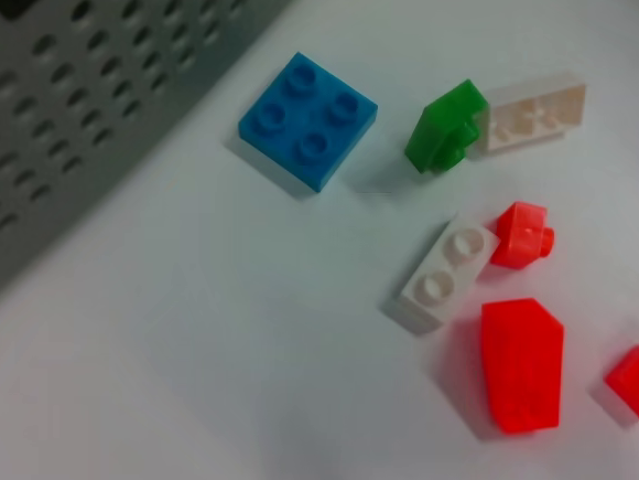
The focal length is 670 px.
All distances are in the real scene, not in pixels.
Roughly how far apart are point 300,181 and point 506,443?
0.10 m

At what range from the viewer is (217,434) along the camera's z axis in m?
0.19

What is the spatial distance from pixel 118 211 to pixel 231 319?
0.157 ft

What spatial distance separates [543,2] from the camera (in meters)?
0.23

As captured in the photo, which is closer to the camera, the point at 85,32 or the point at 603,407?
the point at 85,32

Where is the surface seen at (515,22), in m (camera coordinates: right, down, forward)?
(0.065, -0.073, 0.228)

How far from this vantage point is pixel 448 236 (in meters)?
0.20

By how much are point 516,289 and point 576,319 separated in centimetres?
2.0

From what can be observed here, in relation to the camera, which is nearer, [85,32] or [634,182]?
[85,32]

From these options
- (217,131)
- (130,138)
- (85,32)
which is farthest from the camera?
(217,131)

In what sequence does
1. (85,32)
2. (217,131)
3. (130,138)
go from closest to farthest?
(85,32) → (130,138) → (217,131)

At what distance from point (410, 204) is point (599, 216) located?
2.32 inches

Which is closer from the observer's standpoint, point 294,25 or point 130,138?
point 130,138

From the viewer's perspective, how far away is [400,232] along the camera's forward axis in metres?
0.21

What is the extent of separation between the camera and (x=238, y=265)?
0.659ft

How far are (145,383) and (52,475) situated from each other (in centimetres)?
3.4

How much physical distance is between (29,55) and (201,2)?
0.166 ft

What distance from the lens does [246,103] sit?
0.21m

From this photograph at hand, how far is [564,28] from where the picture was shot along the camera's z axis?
22.8 centimetres

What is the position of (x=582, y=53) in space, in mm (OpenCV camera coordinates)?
(87, -62, 226)

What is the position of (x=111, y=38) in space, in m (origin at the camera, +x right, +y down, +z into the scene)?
(-0.044, -0.043, 0.143)

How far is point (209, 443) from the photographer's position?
0.614 feet

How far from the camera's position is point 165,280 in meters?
0.20
